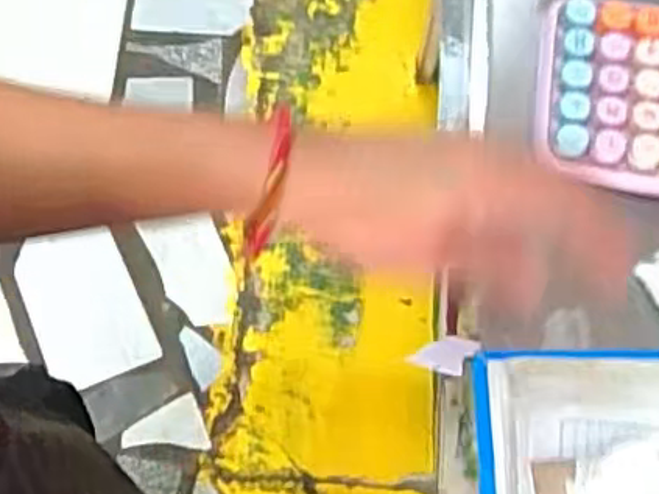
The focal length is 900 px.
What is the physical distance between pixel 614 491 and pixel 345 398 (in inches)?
38.92

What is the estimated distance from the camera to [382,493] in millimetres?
1323

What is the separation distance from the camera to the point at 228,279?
1.392 metres

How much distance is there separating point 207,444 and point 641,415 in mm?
1012

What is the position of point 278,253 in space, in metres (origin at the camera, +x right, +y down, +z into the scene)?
(-0.081, 0.012, 1.399)

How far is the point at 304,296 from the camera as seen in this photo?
55.60 inches

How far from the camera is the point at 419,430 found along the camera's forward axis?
1.353 m

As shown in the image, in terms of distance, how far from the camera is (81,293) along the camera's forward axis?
4.486 ft

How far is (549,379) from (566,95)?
0.153m

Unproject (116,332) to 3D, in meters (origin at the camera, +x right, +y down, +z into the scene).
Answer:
(-0.328, 0.133, 1.370)

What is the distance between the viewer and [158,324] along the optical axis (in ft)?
4.532

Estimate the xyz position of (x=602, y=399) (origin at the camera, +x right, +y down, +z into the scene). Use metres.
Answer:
(0.128, 0.073, 0.427)

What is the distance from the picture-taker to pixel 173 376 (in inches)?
54.20

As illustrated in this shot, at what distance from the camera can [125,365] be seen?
1.368m

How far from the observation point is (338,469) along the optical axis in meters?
1.340
